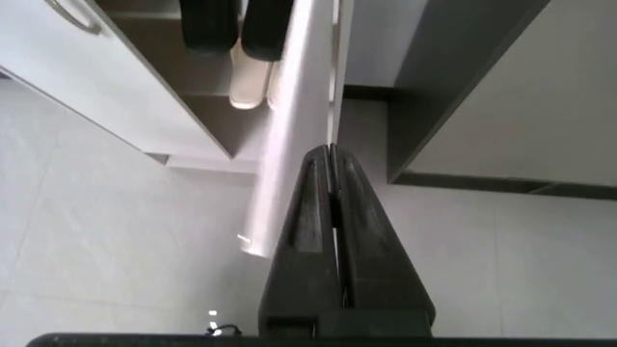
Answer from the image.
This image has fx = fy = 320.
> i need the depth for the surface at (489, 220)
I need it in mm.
1030
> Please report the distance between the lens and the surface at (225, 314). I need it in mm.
1005
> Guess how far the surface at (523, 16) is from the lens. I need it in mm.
357
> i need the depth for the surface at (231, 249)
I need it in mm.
1055
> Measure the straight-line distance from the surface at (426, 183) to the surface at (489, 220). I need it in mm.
242
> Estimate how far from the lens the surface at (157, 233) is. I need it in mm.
1080
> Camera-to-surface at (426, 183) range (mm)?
1017
